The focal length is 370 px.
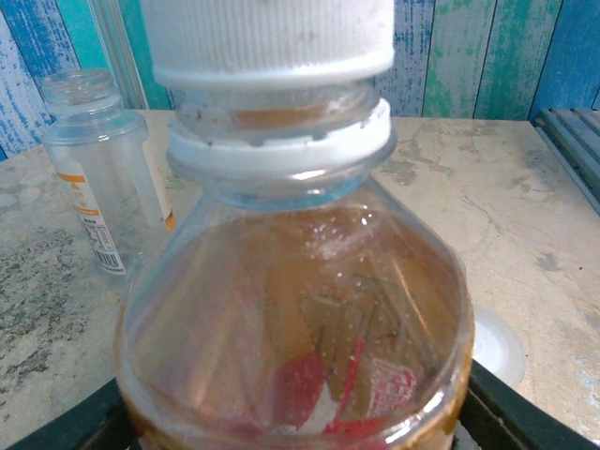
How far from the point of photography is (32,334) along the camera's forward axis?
241mm

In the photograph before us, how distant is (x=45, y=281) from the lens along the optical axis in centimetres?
28.4

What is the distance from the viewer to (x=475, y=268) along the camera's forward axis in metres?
0.272

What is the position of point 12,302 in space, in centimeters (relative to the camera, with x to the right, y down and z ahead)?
(-21.3, 5.7, 26.7)

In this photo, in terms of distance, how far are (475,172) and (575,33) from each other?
0.296m

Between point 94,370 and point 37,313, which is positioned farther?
point 37,313

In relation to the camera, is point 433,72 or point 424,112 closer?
point 433,72

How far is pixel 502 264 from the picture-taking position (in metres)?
0.272

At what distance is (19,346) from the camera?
0.764 ft

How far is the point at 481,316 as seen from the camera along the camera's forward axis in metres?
0.230

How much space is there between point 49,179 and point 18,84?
0.664 ft

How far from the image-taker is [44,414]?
19.4 centimetres

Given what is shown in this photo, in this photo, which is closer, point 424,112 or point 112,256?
point 112,256

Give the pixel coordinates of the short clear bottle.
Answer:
(98, 178)

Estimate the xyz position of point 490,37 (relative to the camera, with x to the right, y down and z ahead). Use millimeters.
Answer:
(274, -272, 525)

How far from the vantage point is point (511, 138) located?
1.542 ft

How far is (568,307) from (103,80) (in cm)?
31.8

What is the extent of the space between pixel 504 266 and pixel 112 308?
0.938 feet
